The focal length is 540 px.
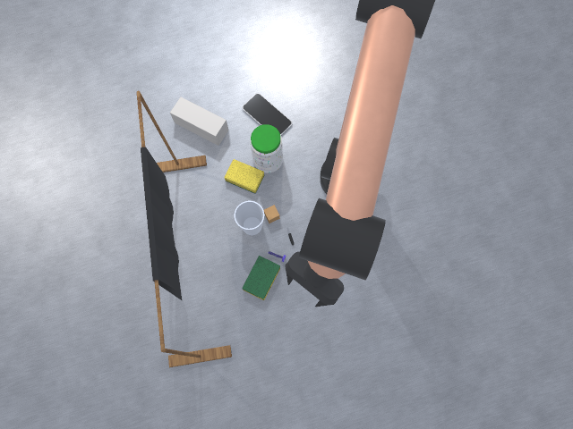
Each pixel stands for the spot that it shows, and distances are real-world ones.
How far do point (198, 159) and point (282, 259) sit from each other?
0.376 metres

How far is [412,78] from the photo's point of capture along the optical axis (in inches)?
62.82

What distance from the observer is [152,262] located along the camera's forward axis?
101.6 cm

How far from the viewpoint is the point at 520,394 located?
4.400ft

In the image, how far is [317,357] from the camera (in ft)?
4.500

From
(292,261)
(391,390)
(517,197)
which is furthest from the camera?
(517,197)

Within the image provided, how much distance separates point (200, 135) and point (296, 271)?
672 millimetres

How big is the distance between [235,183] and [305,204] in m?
0.202

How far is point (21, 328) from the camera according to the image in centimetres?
140.0

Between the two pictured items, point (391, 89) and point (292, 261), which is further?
point (292, 261)

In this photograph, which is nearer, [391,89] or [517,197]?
[391,89]

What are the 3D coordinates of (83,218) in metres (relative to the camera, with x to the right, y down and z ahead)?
(-0.562, 0.011, 1.483)

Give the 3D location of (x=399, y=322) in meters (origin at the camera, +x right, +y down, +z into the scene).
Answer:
(0.295, 0.281, 1.394)

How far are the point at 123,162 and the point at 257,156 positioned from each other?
407mm

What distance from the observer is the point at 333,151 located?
4.436 ft

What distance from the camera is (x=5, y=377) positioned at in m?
1.365

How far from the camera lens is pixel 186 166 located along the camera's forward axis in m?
1.510

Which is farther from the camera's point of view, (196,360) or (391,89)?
(196,360)

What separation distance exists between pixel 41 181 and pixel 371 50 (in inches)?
41.71

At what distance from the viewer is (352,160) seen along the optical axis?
875 mm

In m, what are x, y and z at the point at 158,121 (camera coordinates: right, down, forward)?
(-0.373, -0.273, 1.564)

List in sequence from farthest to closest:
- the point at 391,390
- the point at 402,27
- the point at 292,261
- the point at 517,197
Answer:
1. the point at 517,197
2. the point at 391,390
3. the point at 292,261
4. the point at 402,27

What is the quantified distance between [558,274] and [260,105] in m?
0.943
